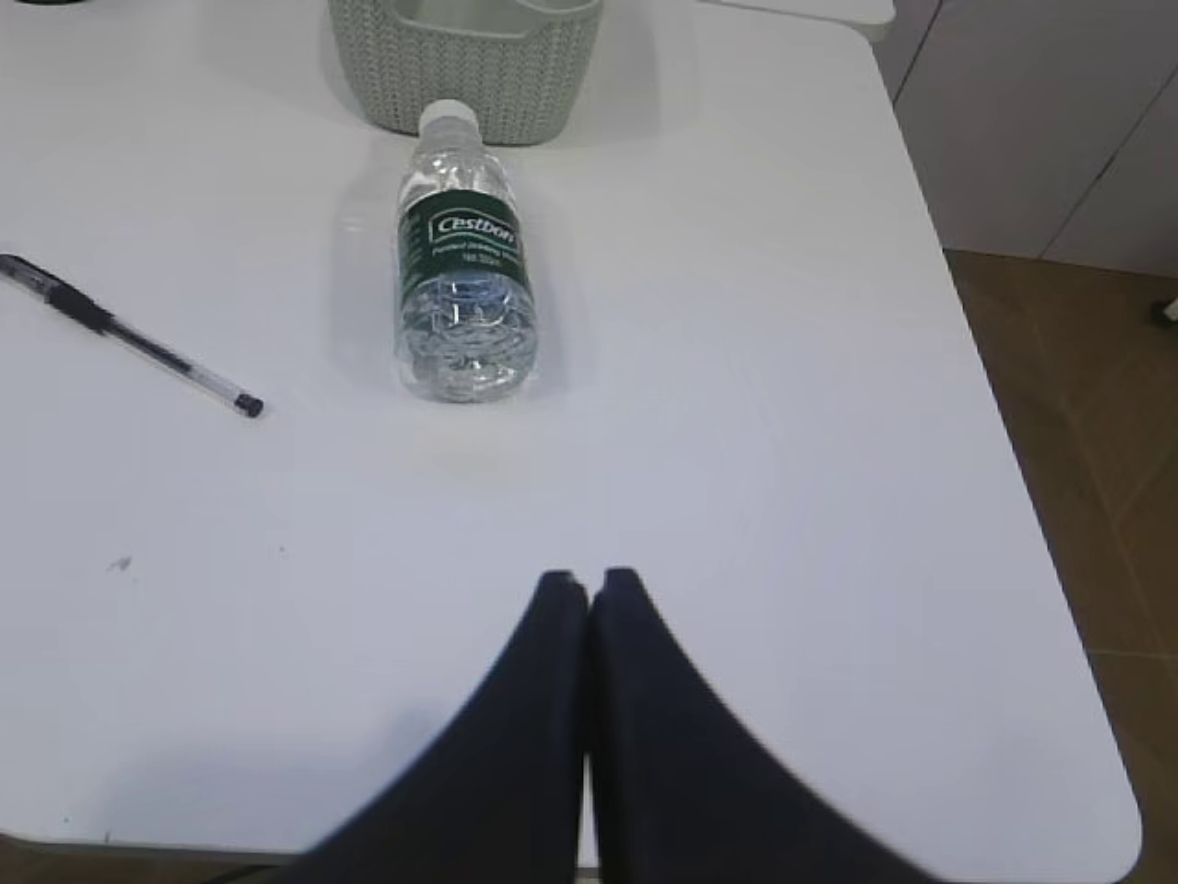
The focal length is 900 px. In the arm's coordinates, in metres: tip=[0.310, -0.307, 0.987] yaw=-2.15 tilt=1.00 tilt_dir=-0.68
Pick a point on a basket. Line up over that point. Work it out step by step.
Basket: pixel (470, 63)
Going straight down, the gripper lands at: (476, 838)
Gap right in the image: about -0.022 m
Gap up in the image: about 0.372 m
Image right, in the arm's axes = (cos(yaw), sin(yaw)) = (cos(-2.15), sin(-2.15)) = (-0.547, -0.837)
Image up, in the arm's axes = (-sin(yaw), cos(yaw)) = (0.837, -0.547)
Move = gap right * image right + gap up * image up = -0.022 * (-0.547, -0.837) + 0.372 * (0.837, -0.547) = (0.323, -0.185) m
New position = tip + move = (0.310, -0.307) + (0.323, -0.185) = (0.633, -0.492) m
Length of the move = sqrt(0.323^2 + (-0.185)^2) = 0.372 m
Lined up before the move (within 0.02 m)? 0.372 >= 0.02, so no
